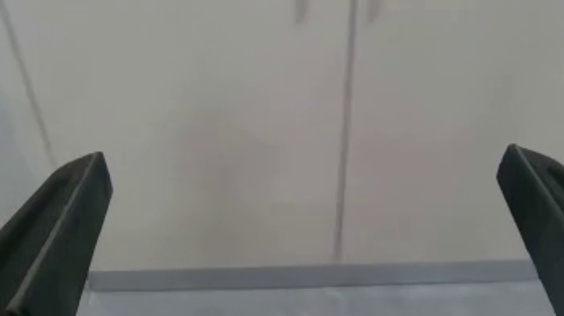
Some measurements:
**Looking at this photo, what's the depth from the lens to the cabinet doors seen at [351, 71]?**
0.607m

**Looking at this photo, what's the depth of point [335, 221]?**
0.731m

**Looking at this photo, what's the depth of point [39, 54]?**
0.578m

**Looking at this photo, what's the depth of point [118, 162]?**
0.663m

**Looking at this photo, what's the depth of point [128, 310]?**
0.851m

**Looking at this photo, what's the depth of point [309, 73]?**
0.605m

